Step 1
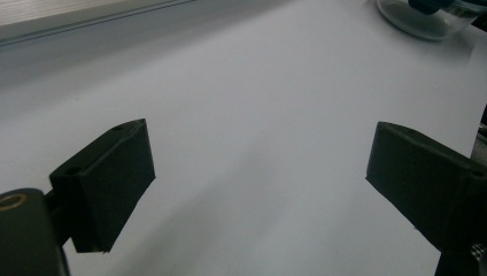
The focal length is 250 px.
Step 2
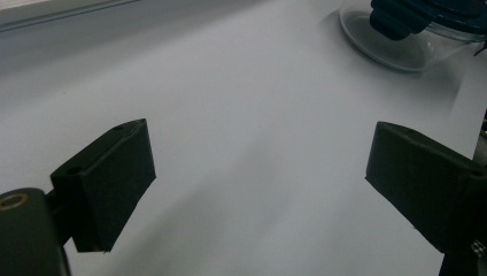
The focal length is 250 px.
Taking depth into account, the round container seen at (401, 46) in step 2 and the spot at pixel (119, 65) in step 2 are 31.2 centimetres apart.
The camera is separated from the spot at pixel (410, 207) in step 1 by 7.9 centimetres.
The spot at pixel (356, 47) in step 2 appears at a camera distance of 28.0 centimetres.
